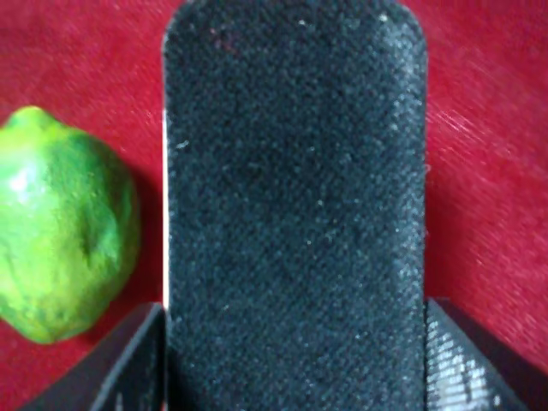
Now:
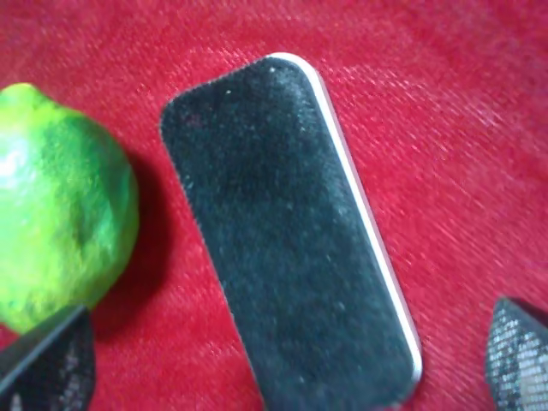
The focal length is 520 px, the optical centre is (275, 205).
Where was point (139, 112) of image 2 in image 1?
[139, 129]
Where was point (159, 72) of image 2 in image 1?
[157, 92]
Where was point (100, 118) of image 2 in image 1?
[104, 137]
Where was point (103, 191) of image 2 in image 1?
[106, 203]
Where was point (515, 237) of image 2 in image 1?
[497, 236]
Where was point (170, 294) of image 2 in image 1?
hidden
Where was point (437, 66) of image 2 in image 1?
hidden
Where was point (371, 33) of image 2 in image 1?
hidden
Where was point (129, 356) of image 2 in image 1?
hidden
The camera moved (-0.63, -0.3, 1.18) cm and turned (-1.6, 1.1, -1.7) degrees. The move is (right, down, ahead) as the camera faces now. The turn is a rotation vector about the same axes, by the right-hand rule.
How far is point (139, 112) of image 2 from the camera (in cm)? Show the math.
Match in image 1: (139, 129)
Lens distortion: small
Corrected for the turn = (139, 129) rotated by (1.6, -1.1, 1.7) degrees = (130, 109)
Parallax in x = 130 - 139 = -9 px, too small to triangulate
Estimated depth ≈ 20.5 cm
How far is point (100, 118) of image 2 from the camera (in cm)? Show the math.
Match in image 1: (104, 137)
Lens distortion: small
Corrected for the turn = (104, 137) rotated by (1.6, -1.1, 1.7) degrees = (94, 116)
Parallax in x = 94 - 100 = -6 px, too small to triangulate
Estimated depth ≈ 20.9 cm
